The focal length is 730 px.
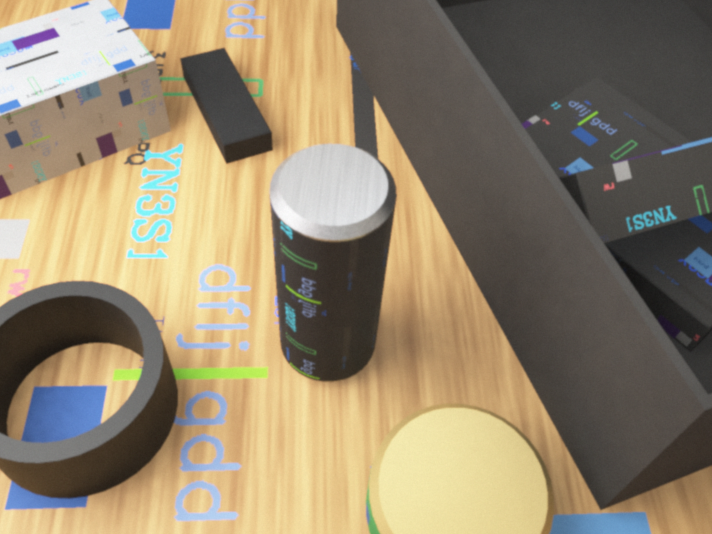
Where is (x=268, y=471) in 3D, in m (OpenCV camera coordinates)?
(-0.044, 0.102, 0.367)

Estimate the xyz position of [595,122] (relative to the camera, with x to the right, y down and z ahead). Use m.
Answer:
(0.160, -0.096, 0.481)

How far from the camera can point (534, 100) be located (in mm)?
531

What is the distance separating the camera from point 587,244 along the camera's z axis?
310 mm

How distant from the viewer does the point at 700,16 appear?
59.9 cm

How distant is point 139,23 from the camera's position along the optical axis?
1.847 feet

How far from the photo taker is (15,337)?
1.202ft

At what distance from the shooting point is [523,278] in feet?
1.236

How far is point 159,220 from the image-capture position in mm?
454

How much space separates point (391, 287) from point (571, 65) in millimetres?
253

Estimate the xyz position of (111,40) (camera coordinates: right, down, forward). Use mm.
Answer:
(-152, -141, 455)

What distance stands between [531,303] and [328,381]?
0.376 ft

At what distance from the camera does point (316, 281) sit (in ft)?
1.030

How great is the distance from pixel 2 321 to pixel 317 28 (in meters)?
0.335

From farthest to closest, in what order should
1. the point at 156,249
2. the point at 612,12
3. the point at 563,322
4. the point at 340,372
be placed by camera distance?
1. the point at 612,12
2. the point at 156,249
3. the point at 340,372
4. the point at 563,322

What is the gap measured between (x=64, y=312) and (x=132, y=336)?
1.39 inches

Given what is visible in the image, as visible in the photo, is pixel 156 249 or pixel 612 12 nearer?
pixel 156 249

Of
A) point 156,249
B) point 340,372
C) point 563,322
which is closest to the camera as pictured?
point 563,322

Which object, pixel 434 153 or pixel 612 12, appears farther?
pixel 612 12

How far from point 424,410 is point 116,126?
0.270 m

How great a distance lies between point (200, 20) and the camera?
0.569 meters

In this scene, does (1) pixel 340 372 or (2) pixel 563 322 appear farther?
(1) pixel 340 372

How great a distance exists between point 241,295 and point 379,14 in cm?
20.6
